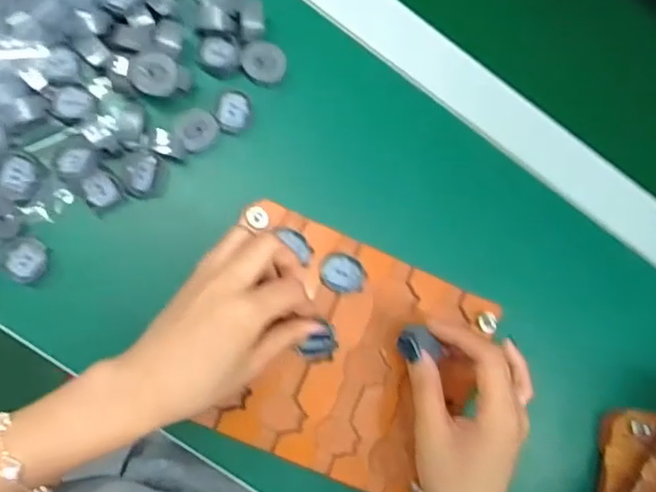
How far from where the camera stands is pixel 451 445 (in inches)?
14.26

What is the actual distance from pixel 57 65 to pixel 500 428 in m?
0.34

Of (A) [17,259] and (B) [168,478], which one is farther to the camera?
(B) [168,478]

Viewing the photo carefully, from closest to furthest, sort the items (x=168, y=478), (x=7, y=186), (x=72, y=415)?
(x=72, y=415) < (x=7, y=186) < (x=168, y=478)

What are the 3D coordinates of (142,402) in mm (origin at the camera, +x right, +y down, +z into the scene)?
(-99, 84, 327)

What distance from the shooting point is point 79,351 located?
396 millimetres

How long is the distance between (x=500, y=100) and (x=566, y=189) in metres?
0.10

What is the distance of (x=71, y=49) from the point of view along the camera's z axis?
38.1cm

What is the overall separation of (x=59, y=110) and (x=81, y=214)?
6.7cm

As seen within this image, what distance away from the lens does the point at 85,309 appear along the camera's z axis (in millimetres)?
397

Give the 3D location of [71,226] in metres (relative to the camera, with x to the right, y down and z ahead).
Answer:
(-0.165, -0.012, 0.390)

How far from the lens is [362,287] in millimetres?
411

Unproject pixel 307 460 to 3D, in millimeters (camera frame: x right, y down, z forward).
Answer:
(-13, 138, 398)

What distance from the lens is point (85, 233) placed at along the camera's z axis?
15.47 inches

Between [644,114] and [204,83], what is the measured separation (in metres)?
0.64

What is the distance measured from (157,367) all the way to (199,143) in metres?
0.14

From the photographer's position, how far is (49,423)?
32.4 centimetres

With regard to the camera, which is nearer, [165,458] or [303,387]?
[303,387]

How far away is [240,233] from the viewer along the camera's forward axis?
1.200ft

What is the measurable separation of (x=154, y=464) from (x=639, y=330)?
0.37m

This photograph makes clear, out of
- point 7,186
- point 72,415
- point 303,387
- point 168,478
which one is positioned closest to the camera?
point 72,415

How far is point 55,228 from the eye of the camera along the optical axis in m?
0.39

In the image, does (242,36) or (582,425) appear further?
(582,425)
